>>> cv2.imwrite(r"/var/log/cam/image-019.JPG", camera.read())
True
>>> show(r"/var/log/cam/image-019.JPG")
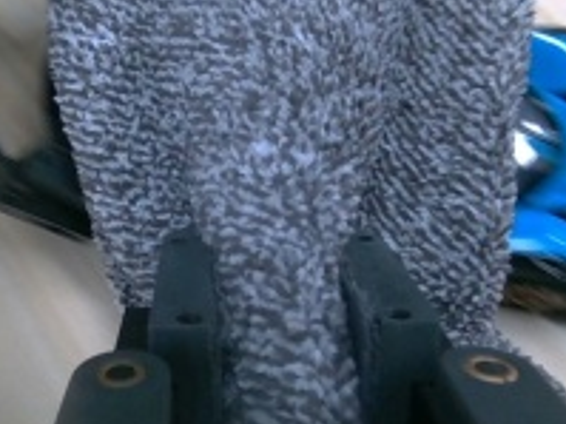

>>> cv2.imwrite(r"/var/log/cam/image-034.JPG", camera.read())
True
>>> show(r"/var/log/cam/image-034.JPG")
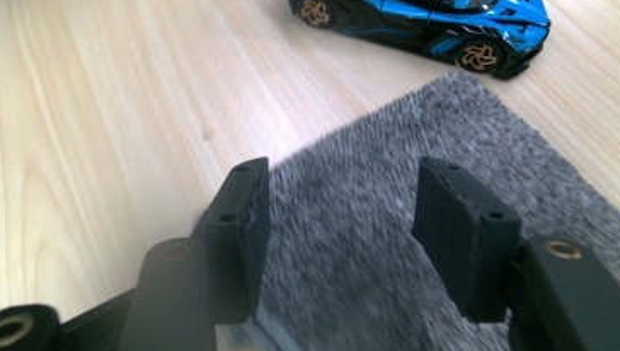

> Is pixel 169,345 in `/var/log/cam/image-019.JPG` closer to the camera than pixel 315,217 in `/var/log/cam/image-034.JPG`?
yep
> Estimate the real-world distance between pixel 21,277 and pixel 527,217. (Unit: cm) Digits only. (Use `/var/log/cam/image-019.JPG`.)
12.3
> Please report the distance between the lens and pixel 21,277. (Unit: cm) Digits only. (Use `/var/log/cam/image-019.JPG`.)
15.4
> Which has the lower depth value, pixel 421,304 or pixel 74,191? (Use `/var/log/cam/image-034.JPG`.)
pixel 421,304
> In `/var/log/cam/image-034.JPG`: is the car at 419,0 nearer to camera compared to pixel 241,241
nope
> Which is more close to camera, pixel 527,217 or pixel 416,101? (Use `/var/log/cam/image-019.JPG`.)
pixel 416,101
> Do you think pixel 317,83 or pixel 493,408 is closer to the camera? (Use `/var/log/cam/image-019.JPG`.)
pixel 493,408
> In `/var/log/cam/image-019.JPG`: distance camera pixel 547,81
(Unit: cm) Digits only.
15.7
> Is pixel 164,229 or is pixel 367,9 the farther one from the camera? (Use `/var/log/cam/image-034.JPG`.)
pixel 367,9
